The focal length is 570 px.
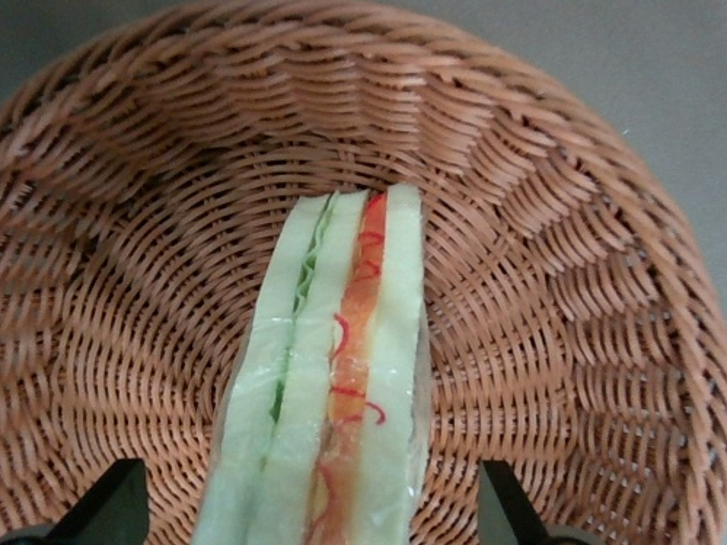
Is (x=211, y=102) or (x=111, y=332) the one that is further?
(x=111, y=332)

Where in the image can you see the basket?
[576,295]

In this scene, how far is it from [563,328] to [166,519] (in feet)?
0.606

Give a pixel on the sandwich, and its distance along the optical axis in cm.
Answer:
(327, 424), 14.3 cm

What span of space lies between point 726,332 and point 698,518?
0.200ft

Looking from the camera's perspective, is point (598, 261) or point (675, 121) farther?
point (675, 121)

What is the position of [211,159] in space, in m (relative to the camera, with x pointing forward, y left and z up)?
(0.220, 0.059, 0.044)

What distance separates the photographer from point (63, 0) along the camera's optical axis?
228 mm

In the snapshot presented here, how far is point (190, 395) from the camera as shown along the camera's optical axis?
0.758ft

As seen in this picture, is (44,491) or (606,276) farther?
(44,491)

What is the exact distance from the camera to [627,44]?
0.714 ft

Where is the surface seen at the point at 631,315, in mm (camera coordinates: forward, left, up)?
(190, -90, -15)

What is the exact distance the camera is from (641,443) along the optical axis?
19.6cm

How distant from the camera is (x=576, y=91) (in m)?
0.221

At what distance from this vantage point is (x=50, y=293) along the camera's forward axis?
22.6 centimetres

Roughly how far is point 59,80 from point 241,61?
0.057 m

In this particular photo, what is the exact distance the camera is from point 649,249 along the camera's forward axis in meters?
0.172

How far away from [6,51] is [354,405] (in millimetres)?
210

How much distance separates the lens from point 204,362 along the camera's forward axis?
0.751 ft
